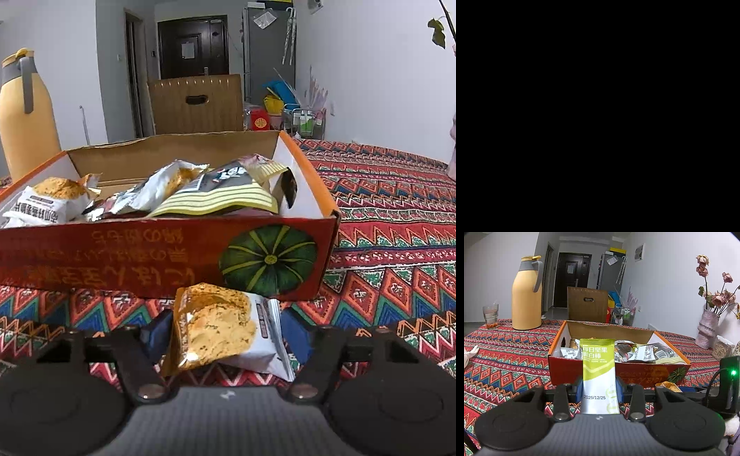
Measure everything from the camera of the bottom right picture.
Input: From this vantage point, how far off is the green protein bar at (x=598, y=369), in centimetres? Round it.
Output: 15cm
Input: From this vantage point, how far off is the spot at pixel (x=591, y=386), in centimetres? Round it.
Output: 14cm
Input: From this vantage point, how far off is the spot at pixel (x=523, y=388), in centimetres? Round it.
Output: 21cm
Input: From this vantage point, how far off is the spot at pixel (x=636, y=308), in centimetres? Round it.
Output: 201cm
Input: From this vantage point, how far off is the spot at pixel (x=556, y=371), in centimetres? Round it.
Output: 23cm
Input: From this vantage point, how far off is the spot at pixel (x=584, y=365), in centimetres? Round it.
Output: 16cm
